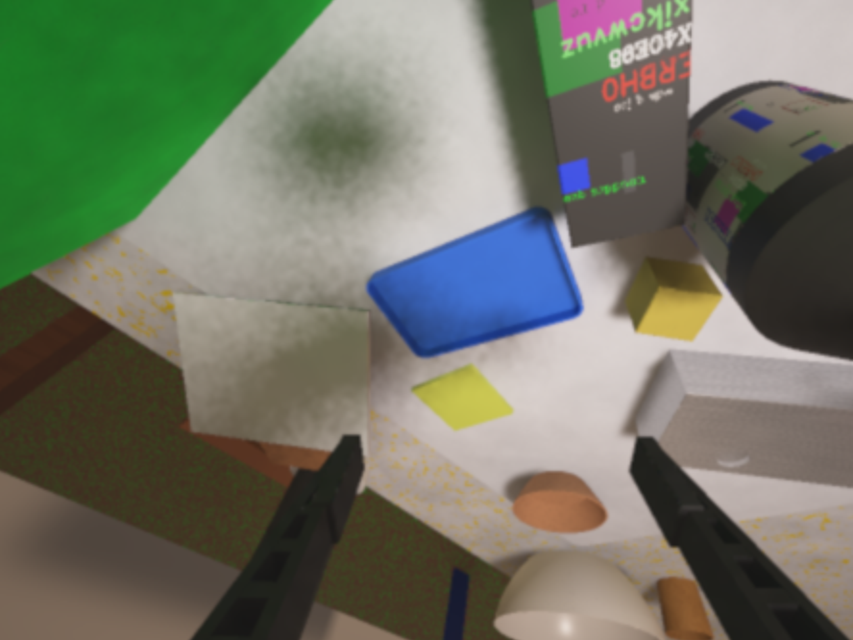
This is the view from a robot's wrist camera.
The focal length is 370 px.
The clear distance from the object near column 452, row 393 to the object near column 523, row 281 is 2.5 centimeters.
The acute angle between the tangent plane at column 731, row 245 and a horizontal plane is 90°.
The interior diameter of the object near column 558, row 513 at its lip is 9.0 centimeters.
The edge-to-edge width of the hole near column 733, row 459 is 2.0 centimeters.
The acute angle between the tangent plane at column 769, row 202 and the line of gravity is 0°.
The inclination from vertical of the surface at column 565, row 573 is 32°.
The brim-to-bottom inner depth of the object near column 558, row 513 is 2.3 centimeters.
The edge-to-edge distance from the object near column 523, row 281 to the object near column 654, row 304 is 2.7 centimeters.
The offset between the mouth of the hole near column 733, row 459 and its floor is 0.3 centimeters.
